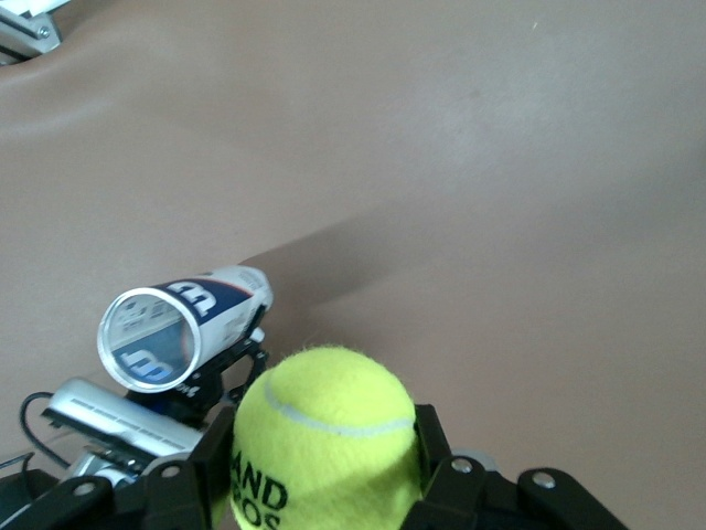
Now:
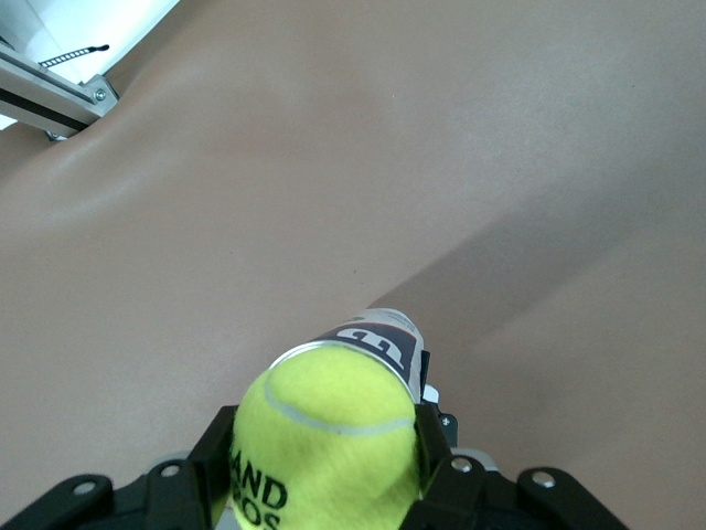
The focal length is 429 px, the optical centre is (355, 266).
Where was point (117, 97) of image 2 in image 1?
[60, 39]
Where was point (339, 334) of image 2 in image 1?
[175, 284]
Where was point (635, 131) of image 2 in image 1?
[465, 176]
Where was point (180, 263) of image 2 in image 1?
[97, 195]
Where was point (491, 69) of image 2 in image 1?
[372, 98]
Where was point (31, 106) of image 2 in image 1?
out of view
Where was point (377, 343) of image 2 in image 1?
[195, 296]
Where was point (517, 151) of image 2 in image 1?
[377, 169]
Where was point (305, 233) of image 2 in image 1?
[202, 194]
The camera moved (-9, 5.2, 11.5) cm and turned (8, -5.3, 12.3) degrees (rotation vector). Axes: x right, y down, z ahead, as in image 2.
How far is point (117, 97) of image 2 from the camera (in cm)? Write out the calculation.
Same point in image 1: (60, 39)
Lens distortion: small
Without the rotation = (60, 39) rotated by (-8, 5.3, -12.3) degrees = (97, 176)
Disparity in y = 176 - 97 = 79 px
Pixels from centre = 176 - 266 = -90 px
Depth = (focal length * move down - pixels from centre * move ahead) / disparity = (429 * 5.2 - (-90) * 11.5) / 79 = (2230.8 - (-1035)) / 79 = 3265.8 / 79 = 41.3 cm
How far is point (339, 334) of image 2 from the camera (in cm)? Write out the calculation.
Same point in image 1: (175, 284)
Lens distortion: small
Without the rotation = (175, 284) rotated by (-8, 5.3, -12.3) degrees = (231, 376)
Disparity in x = 231 - 339 = -108 px
Pixels from centre = 231 - 355 = -124 px
Depth = (focal length * move right - pixels from centre * move ahead) / disparity = (429 * (-9) - (-124) * 11.5) / (-108) = (-3861 - (-1426)) / (-108) = -2435 / (-108) = 22.5 cm
